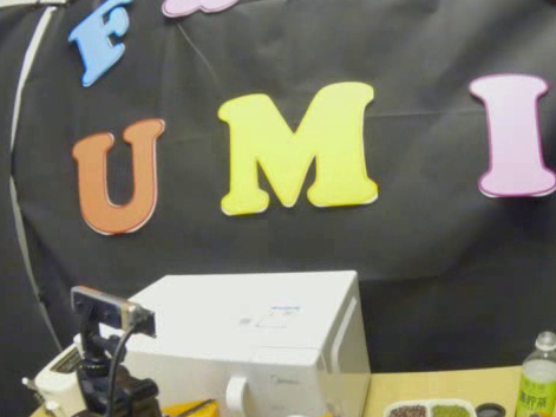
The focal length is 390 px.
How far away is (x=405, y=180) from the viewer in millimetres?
749

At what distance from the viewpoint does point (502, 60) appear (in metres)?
0.65

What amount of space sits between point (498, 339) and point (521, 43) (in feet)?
2.56

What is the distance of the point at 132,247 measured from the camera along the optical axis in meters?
0.94

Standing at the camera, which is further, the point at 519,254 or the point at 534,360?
the point at 519,254

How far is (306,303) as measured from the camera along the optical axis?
0.56m

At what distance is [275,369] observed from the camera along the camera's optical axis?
393 mm

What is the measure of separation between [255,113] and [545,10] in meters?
0.71

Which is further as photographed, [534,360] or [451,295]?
[451,295]

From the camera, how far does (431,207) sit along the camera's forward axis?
2.394ft

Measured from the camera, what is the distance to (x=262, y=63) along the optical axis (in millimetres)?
837

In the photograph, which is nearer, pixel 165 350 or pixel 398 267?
pixel 165 350

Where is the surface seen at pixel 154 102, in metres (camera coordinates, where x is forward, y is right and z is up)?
(0.883, -0.331, 0.303)

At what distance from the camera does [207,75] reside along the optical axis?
873mm

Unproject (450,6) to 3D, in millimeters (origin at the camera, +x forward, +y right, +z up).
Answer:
(681, 316, 540)

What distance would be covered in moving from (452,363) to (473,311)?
16.2 centimetres

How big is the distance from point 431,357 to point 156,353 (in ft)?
2.05

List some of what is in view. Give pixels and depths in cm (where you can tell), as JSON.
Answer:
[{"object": "microwave", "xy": [255, 338], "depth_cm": 45.3}, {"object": "small black ring", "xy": [491, 411]}]
